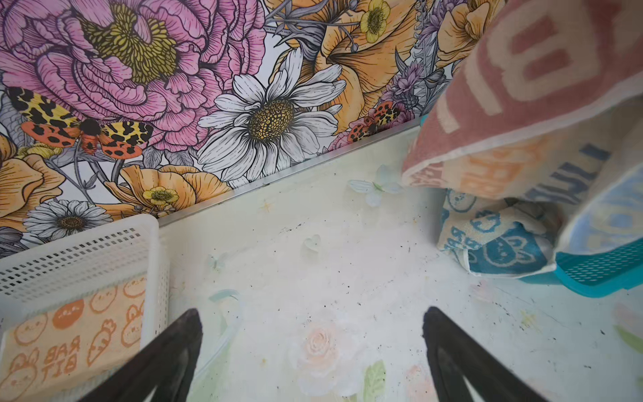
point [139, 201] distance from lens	485 mm
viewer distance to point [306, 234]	460 mm
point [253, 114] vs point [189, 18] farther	Point [253, 114]
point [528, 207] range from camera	301 mm
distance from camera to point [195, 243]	471 mm
